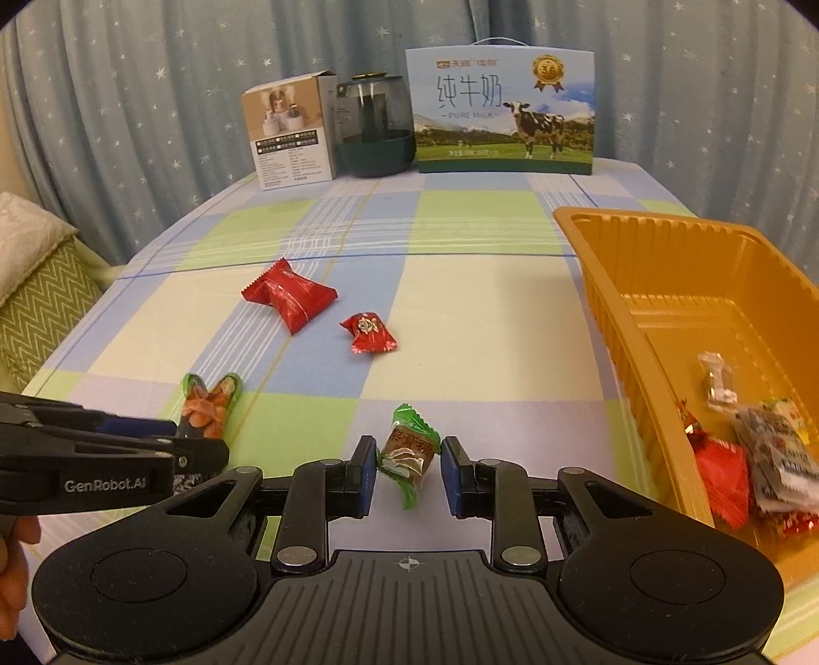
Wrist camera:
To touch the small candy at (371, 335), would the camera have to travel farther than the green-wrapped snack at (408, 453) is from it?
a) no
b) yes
b) yes

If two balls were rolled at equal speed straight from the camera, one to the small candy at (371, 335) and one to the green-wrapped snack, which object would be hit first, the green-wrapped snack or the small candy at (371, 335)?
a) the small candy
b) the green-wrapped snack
b) the green-wrapped snack

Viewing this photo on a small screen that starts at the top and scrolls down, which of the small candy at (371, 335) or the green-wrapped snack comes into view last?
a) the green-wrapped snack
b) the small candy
a) the green-wrapped snack

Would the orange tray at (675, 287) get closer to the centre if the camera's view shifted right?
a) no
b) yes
b) yes

